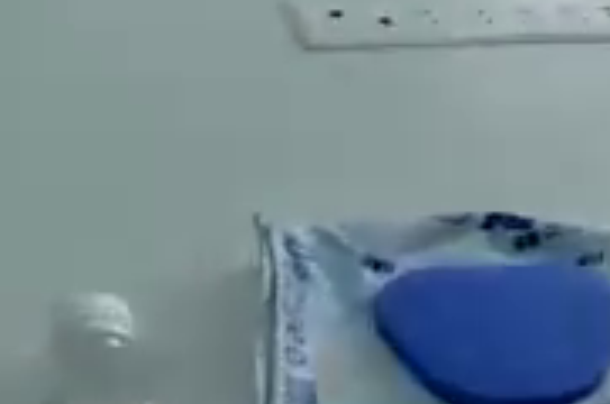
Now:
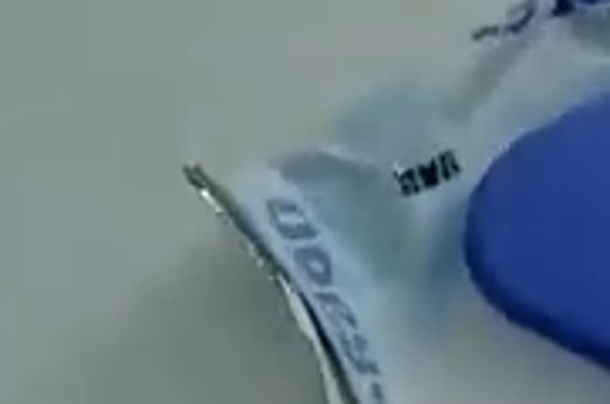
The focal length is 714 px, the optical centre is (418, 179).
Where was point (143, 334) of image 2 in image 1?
[410, 211]
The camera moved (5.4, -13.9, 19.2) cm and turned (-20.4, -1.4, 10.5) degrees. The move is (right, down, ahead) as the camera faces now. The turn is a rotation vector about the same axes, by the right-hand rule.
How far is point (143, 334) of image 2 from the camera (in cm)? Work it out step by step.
Same point in image 1: (410, 211)
Lens distortion: too large to triangulate
Estimated depth ≈ 14.0 cm
